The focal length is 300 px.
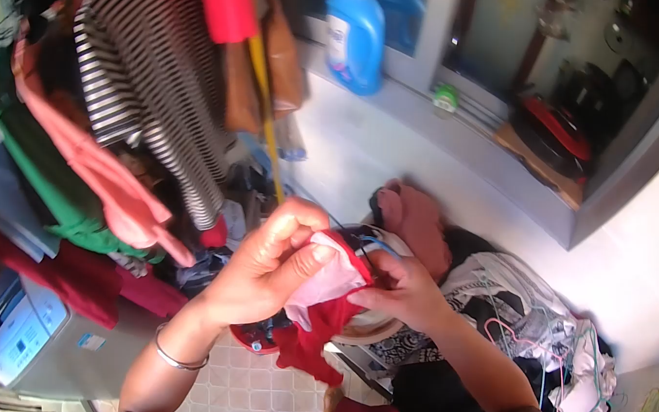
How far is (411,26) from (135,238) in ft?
2.634

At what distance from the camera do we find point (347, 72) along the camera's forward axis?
26.47 inches

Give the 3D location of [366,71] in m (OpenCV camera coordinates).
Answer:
(0.085, -0.312, 0.639)

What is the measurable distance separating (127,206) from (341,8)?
1.890ft

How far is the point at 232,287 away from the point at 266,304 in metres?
0.028

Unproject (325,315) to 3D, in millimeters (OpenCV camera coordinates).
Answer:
(-4, 110, 288)

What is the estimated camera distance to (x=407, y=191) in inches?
27.05

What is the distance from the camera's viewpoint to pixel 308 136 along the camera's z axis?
0.978 m

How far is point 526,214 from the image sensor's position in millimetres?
541

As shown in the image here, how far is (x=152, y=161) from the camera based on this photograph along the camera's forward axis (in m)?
0.434

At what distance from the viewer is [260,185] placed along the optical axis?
1.279 m

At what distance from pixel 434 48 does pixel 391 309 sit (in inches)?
23.09

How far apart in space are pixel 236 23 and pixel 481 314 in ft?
2.426

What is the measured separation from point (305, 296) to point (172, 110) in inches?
16.13

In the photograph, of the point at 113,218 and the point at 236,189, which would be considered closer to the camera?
the point at 113,218

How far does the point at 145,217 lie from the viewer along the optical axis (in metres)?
0.421

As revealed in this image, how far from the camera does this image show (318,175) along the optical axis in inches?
42.80

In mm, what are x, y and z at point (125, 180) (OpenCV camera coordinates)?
(-290, -40, 353)

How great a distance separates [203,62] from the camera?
0.546 meters
